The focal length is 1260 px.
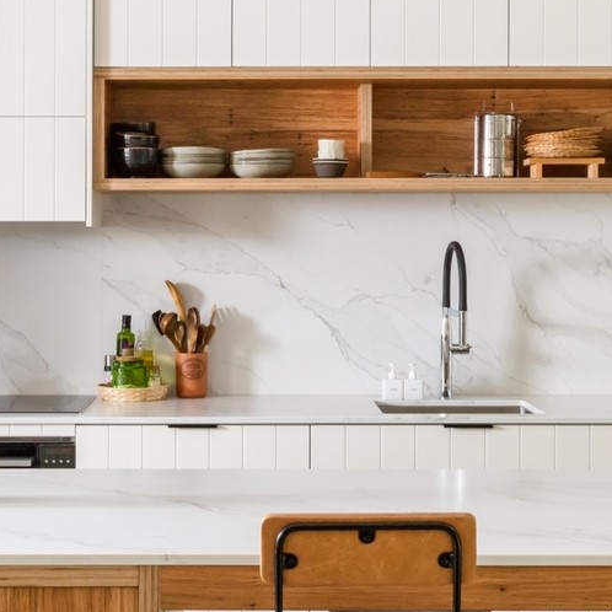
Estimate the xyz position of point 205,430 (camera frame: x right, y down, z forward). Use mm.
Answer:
(-316, 390, 3983)

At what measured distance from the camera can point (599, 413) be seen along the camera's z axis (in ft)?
13.6

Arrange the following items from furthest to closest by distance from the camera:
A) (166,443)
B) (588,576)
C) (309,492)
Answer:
(166,443) → (309,492) → (588,576)

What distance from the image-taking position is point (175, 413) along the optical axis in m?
4.04

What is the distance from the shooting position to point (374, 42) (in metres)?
4.09

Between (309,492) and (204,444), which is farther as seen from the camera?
(204,444)

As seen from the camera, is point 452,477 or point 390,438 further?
point 390,438

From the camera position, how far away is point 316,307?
180 inches

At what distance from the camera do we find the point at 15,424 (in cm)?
392

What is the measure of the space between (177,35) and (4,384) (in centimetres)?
139

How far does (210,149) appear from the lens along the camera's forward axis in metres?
4.22

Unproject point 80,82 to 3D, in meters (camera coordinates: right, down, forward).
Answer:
(-0.73, -0.72, 4.01)

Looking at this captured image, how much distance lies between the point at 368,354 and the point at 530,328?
1.92ft

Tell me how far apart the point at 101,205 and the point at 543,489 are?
212 cm

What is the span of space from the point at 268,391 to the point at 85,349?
0.67 meters

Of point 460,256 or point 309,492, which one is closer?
point 309,492

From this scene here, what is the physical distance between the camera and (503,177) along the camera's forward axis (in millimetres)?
4308

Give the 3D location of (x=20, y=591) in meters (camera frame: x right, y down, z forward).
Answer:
(-0.51, 0.51, 2.24)

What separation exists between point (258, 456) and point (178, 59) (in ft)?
4.26

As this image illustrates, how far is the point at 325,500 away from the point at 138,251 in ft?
6.83

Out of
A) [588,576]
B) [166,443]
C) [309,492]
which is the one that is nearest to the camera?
[588,576]

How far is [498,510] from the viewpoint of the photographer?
254 centimetres

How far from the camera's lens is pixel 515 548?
2.27 m
